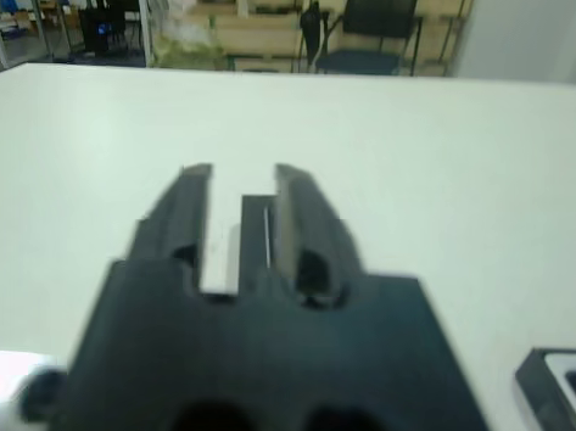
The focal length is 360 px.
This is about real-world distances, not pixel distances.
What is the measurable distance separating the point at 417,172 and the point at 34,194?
0.32 meters

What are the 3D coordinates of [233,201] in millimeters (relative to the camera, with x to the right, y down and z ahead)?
(-42, -11, 275)

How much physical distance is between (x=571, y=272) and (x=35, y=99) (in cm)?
57.5

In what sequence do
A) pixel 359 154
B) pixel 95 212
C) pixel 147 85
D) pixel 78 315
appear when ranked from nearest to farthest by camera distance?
pixel 78 315
pixel 95 212
pixel 359 154
pixel 147 85

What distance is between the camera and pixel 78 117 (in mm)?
393

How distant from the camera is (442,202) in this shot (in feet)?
0.95

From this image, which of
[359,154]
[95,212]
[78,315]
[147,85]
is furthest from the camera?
[147,85]

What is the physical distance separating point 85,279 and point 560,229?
0.32m

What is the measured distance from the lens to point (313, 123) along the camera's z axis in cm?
40.4

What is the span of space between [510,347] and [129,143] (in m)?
0.34

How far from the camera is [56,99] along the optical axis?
439 millimetres

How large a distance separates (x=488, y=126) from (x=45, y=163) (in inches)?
17.99

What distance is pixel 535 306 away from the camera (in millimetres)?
213

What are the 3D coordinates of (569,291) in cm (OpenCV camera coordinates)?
(15.9, 4.3, 22.4)

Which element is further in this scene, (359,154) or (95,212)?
(359,154)

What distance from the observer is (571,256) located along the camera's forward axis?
0.815ft

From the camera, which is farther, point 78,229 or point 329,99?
point 329,99

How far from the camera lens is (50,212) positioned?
25.0 centimetres

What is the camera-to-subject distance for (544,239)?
0.26m

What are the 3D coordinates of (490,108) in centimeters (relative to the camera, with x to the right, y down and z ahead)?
(24.1, -12.9, 45.9)

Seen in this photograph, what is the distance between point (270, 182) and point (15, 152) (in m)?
0.25

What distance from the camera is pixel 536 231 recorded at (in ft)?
0.88

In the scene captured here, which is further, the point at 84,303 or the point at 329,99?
the point at 329,99
